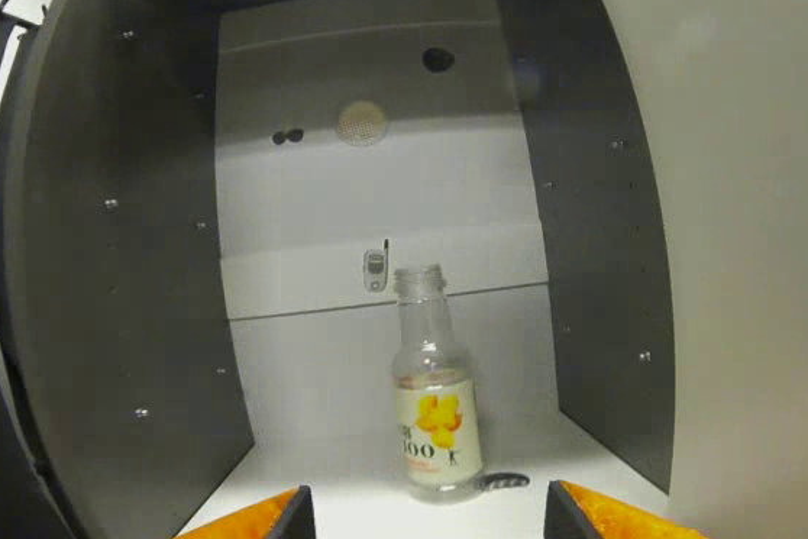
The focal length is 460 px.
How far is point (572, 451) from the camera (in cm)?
37.5
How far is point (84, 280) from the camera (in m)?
0.215
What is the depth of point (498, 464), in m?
0.376
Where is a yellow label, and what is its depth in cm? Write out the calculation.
Pixel: (439, 438)
Endpoints: (400, 440), (477, 430)
Size in the image = sqrt((477 - 400)^2 + (440 - 430)^2) = 78 px
True size: about 5.6 cm
Distance = focal length * true size / size in the image = 460 * 5.6 / 78 = 33.0 cm
